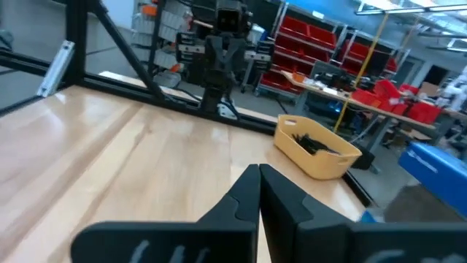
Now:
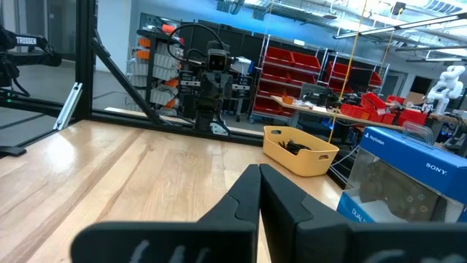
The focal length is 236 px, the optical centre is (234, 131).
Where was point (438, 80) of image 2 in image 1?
[461, 74]
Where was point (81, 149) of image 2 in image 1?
[68, 124]
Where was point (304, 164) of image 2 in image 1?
[321, 166]
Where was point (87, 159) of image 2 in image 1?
[74, 139]
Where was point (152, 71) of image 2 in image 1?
[159, 30]
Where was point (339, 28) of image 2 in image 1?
[362, 3]
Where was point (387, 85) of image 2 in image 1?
[402, 71]
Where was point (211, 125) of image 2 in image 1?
[219, 106]
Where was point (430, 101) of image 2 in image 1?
[446, 95]
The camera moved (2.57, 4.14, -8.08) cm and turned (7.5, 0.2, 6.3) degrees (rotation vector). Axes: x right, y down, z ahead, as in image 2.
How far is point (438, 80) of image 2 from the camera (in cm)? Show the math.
In image 1: (461, 74)
Lens distortion: small
With the camera's turn undone = (461, 74) rotated by (-7.5, -0.2, -6.3) degrees = (447, 82)
Parallax in x = 447 - 438 = 9 px, too small to triangulate
Estimated depth: about 268.8 cm
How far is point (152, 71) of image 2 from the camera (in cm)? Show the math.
In image 1: (159, 30)
Lens distortion: small
With the camera's turn undone = (159, 30) rotated by (-7.5, -0.2, -6.3) degrees = (153, 73)
Parallax in y = 73 - 71 = 2 px, too small to triangulate
Estimated depth: about 255.2 cm
